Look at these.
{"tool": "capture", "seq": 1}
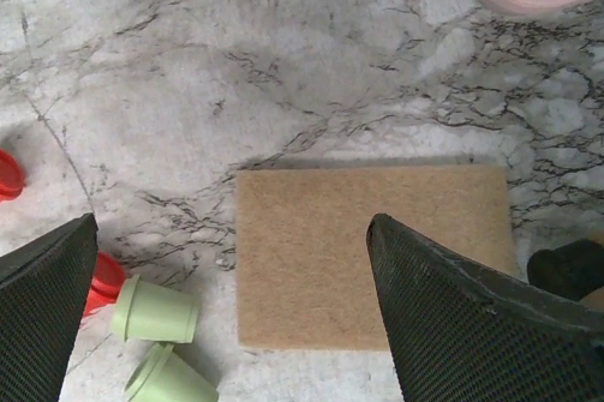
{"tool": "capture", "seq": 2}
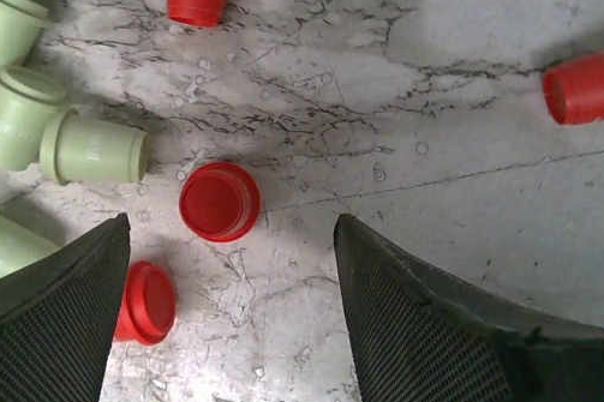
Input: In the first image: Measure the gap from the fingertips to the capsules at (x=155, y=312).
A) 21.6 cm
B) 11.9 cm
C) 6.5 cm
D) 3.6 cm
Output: B)
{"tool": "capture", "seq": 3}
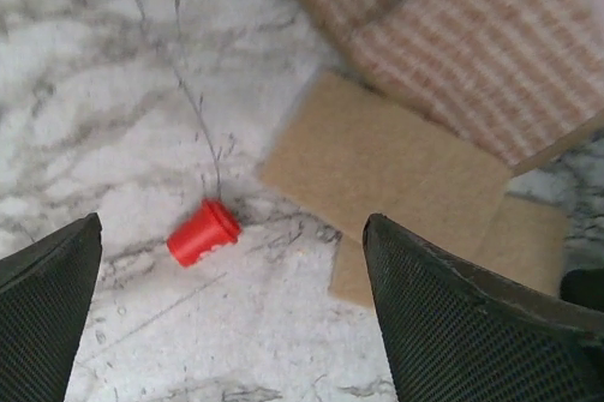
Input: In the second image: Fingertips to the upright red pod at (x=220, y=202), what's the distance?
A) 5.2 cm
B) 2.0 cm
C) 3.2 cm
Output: C)
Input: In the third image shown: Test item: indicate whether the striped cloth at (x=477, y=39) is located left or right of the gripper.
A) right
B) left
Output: A)
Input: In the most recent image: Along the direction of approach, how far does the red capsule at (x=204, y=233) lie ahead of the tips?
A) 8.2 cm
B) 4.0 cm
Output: A)
